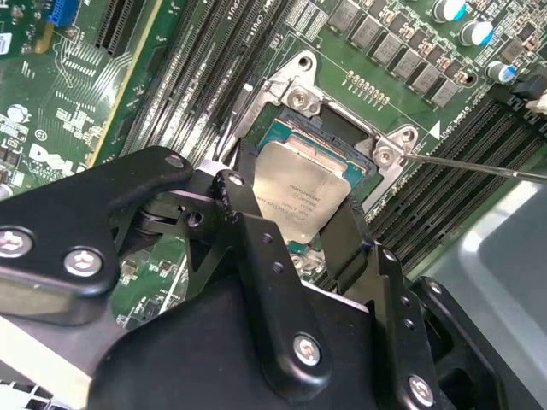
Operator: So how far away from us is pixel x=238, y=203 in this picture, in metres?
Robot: Looks like 0.102 m.
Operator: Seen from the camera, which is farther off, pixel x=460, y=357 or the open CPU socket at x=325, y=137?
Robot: The open CPU socket at x=325, y=137 is more distant.
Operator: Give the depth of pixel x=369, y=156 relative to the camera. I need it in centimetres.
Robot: Looks like 15.4 cm.
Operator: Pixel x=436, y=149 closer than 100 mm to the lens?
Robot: No
